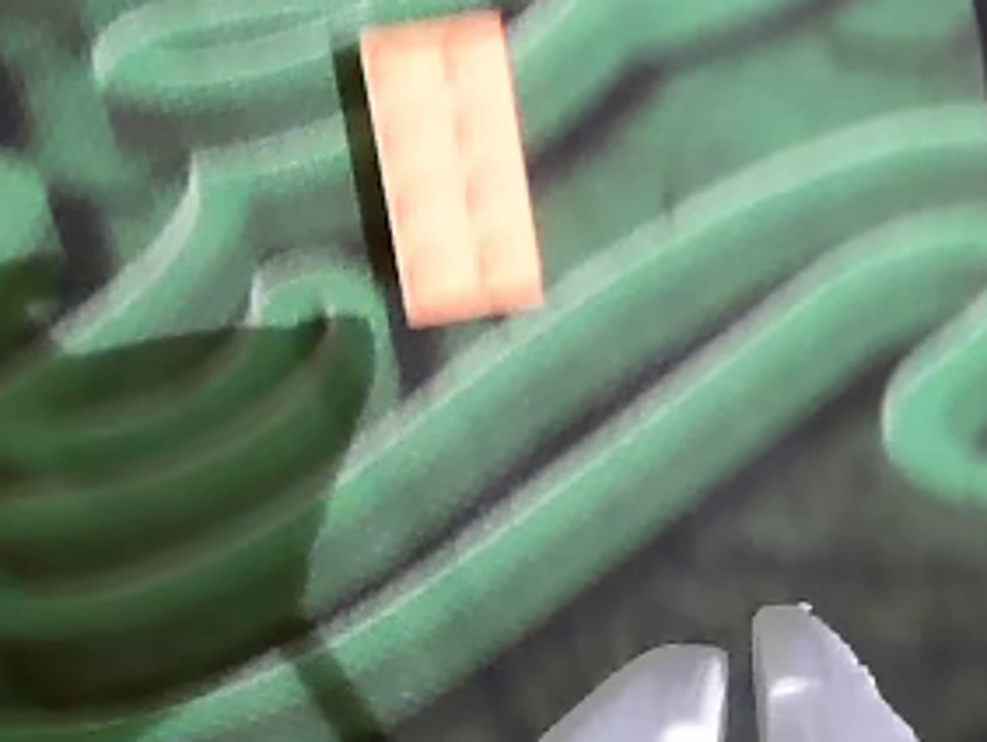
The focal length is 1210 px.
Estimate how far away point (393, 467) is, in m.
0.161
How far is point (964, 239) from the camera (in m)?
0.162
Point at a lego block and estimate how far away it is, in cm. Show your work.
Pixel: (456, 169)
Opposite edges: (430, 23), (476, 317)
Span in pixels = √((476 - 430)² + (317 - 23)²) = 298 px
Physical span ≈ 3.6 cm
Depth = focal length · physical span / span in pixels = 1210 · 3.6 / 298 = 14.6 cm
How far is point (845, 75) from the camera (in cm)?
15.6
